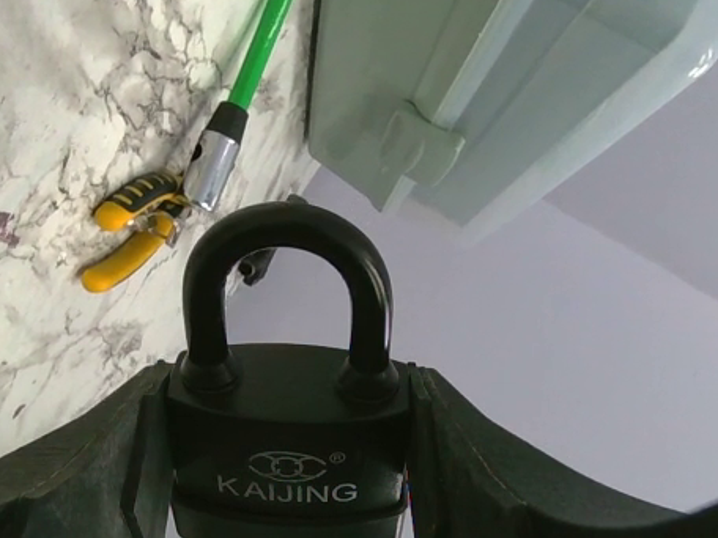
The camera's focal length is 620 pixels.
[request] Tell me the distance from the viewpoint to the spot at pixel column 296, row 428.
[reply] 12.6 centimetres.
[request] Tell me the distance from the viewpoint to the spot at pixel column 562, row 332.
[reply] 89.2 centimetres.
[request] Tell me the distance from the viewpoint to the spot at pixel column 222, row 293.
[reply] 12.7 centimetres.
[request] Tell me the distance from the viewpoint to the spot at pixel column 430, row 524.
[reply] 11.1 centimetres.
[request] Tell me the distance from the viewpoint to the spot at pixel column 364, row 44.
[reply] 42.8 centimetres.
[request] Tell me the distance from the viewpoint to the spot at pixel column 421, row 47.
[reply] 39.0 centimetres.
